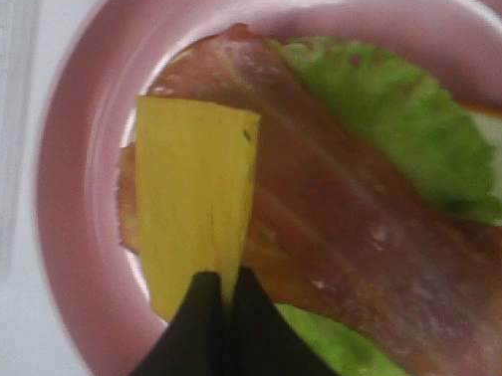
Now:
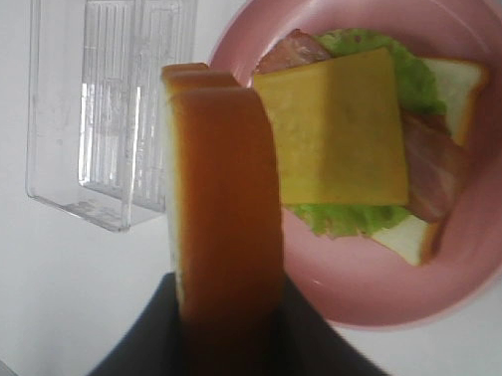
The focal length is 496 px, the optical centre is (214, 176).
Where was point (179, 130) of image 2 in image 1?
moved
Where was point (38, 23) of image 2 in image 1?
out of view
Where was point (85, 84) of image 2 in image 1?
out of view
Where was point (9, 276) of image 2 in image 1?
out of view
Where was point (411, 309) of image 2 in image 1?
out of view
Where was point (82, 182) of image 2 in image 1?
out of view
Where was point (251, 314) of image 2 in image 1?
moved
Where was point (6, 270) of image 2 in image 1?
out of view
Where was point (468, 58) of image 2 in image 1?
out of view
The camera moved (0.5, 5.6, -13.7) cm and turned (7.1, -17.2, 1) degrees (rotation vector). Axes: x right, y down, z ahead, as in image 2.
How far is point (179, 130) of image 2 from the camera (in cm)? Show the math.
Same point in image 1: it moved, so can't triangulate
Depth by eye ≈ 8.5 cm
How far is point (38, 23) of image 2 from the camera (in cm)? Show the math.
Same point in image 1: out of view, so can't triangulate
Depth by eye ≈ 44.1 cm
